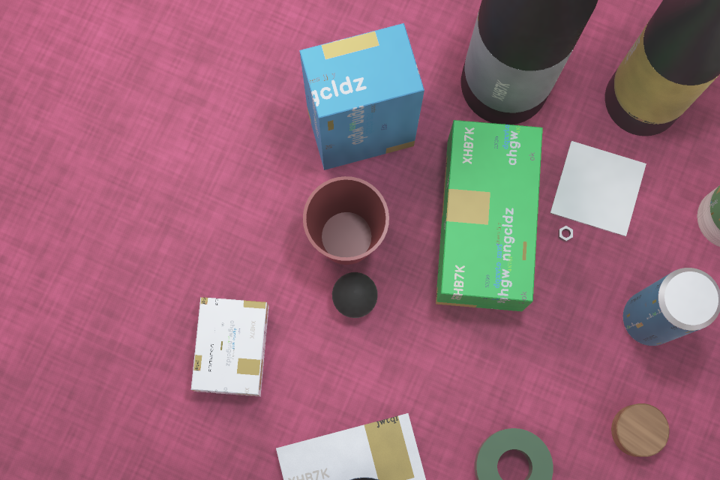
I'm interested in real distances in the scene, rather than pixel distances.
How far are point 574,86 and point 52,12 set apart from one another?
20.70 inches

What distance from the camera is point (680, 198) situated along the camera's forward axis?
42.57 inches

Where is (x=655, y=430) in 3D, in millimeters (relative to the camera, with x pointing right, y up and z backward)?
(270, -174, -1014)

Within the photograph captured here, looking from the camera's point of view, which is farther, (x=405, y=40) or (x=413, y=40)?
(x=413, y=40)

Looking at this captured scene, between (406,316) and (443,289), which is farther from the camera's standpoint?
(406,316)

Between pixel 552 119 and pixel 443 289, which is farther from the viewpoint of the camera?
pixel 552 119

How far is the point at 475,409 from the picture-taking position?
3.414 feet

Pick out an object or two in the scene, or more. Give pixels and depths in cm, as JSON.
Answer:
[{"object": "ball", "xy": [355, 295], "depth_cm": 101.8}, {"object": "cup", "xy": [346, 219], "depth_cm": 107.2}]

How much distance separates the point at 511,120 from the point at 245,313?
0.316 m

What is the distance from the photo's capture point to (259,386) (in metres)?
1.018

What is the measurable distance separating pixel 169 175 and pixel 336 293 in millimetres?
206

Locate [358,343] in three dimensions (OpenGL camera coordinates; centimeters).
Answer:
(-0.2, -9.8, -105.2)

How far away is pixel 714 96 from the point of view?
1.102 metres

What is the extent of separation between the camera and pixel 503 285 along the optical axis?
995 millimetres

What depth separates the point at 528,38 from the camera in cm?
87.6

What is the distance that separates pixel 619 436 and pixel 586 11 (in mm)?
391

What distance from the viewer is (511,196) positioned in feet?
3.316

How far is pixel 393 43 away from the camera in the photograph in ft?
3.059
